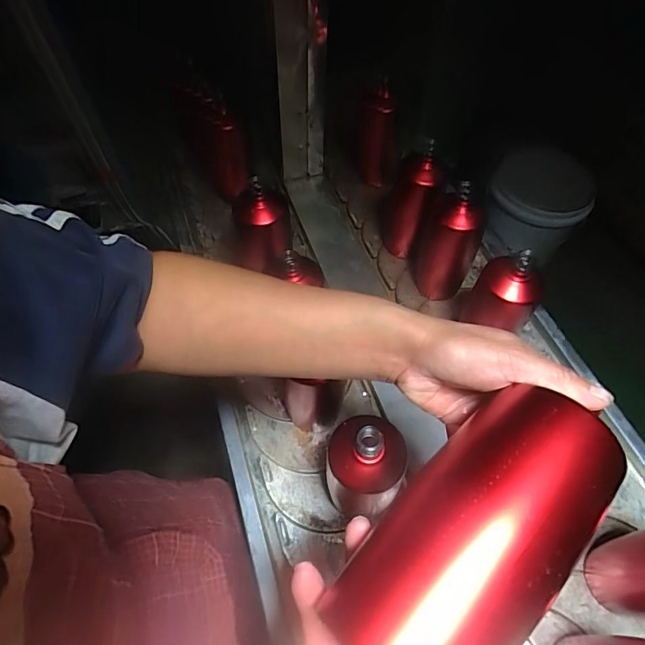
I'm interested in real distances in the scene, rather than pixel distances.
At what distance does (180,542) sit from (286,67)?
0.650 m

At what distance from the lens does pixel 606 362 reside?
143.6 centimetres

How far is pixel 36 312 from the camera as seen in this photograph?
0.220m

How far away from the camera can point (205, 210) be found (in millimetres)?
865

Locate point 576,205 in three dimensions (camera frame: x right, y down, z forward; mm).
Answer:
(723, -334, 1268)

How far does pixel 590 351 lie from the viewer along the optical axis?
146.1 centimetres

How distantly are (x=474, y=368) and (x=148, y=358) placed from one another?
0.224m

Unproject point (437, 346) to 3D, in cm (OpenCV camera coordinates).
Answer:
(7.2, 1.5, 27.9)

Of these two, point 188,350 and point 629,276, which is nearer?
point 188,350

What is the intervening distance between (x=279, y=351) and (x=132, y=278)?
10.7 centimetres

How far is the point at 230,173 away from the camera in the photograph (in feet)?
2.635

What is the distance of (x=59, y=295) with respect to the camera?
0.232 metres

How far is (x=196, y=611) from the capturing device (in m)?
0.364

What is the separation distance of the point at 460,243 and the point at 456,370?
40.7cm

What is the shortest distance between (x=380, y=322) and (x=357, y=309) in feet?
0.058

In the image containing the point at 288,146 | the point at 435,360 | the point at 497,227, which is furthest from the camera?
the point at 497,227

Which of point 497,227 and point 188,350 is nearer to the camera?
point 188,350

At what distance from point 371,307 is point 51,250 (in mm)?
192

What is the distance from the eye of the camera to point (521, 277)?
54.5 centimetres

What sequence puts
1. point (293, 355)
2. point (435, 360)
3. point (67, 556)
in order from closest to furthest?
point (67, 556), point (435, 360), point (293, 355)

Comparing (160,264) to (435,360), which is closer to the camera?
(435,360)

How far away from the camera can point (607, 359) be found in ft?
4.701

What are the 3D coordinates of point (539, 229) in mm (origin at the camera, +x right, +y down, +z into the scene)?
(668, -287, 1372)
